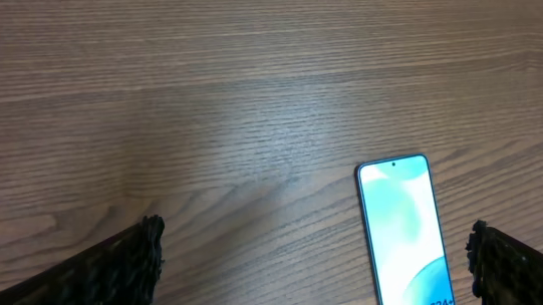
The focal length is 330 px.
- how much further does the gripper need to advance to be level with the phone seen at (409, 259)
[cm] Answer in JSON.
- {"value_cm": 14.9}
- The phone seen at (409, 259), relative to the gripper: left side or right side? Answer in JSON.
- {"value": "right"}
